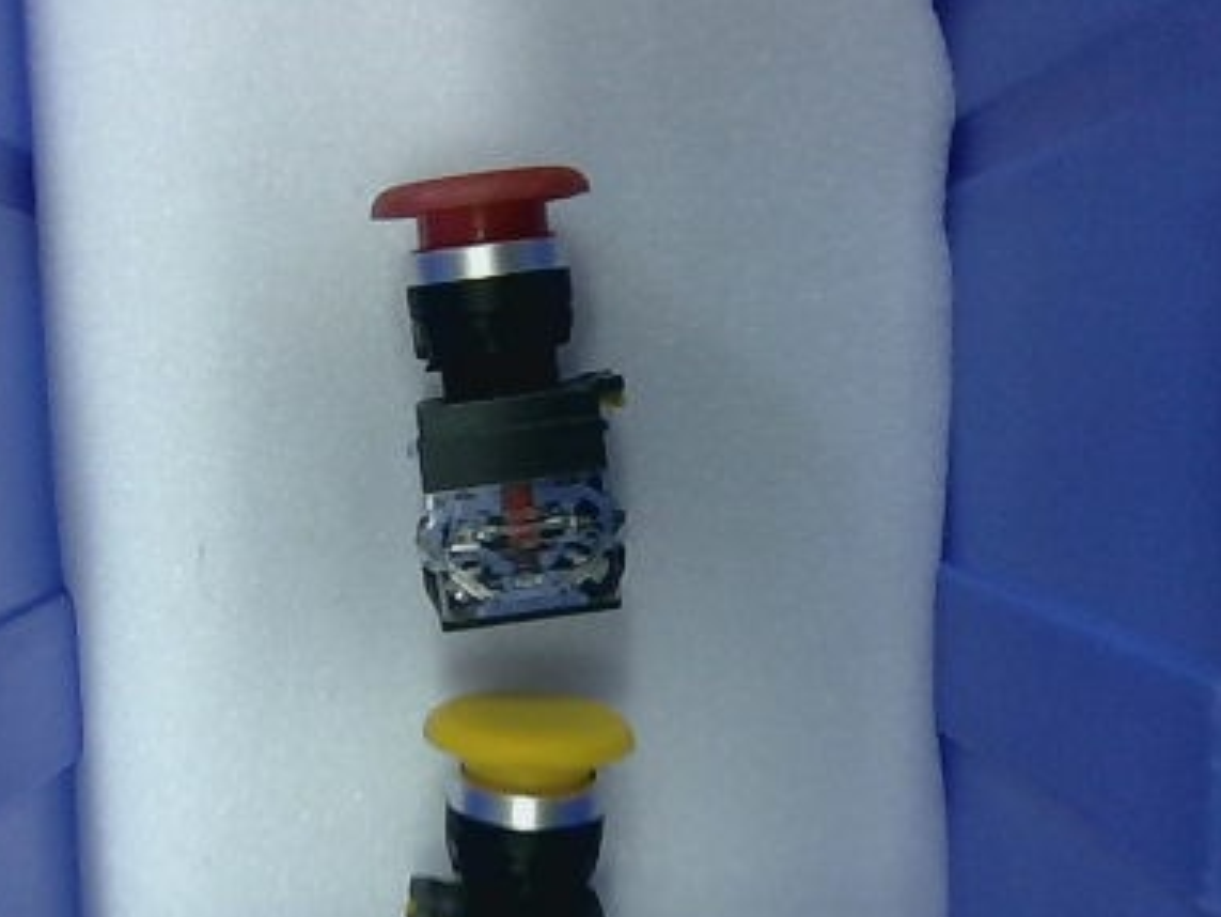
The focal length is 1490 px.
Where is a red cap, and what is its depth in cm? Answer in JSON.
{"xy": [479, 206], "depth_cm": 24.8}
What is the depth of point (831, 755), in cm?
29.4
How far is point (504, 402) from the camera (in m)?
0.25
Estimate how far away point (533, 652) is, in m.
0.29
